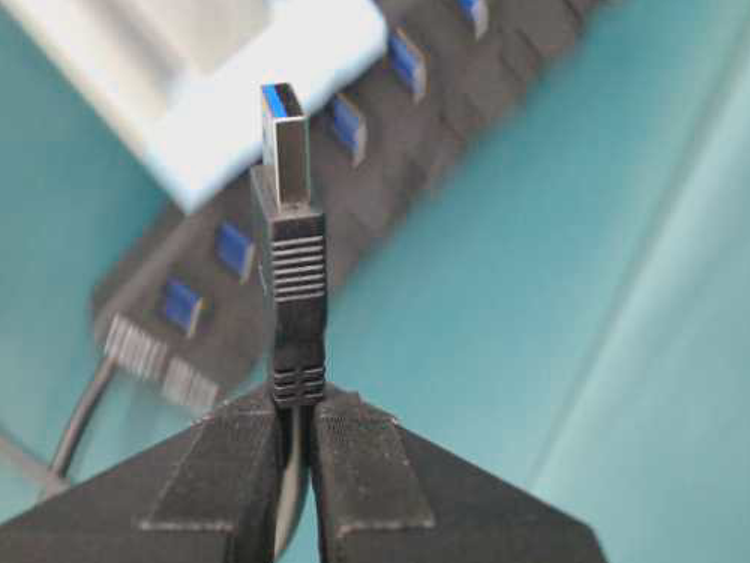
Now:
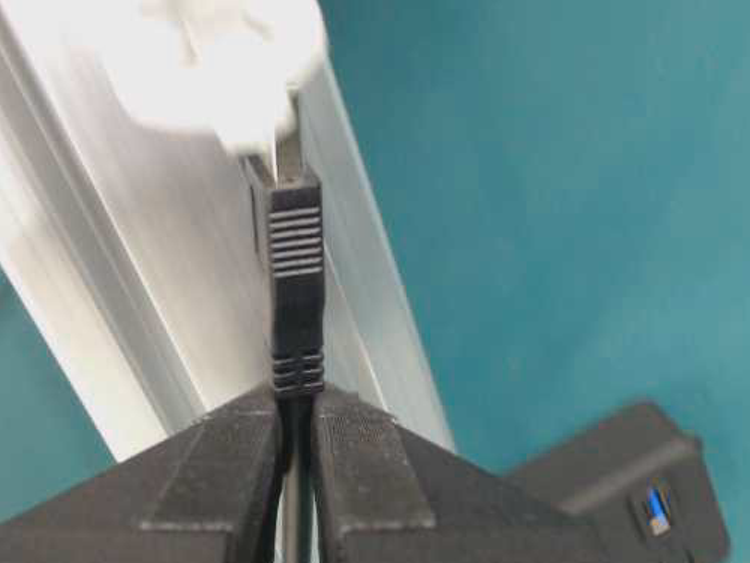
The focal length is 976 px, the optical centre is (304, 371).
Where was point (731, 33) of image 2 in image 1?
out of view
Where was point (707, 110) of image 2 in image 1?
out of view
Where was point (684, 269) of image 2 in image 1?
out of view
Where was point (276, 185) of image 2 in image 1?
moved
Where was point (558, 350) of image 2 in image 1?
out of view
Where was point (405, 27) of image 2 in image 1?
out of view
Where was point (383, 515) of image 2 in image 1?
on the gripper
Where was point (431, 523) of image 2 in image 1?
on the gripper
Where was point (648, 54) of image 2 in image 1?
out of view
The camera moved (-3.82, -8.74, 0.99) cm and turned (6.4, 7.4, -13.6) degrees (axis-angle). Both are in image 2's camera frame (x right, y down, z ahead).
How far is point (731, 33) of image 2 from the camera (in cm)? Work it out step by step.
In image 1: out of view, so can't triangulate
Estimated depth ≈ 19.4 cm
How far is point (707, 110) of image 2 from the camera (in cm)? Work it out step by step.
In image 1: out of view, so can't triangulate
Estimated depth ≈ 20.1 cm
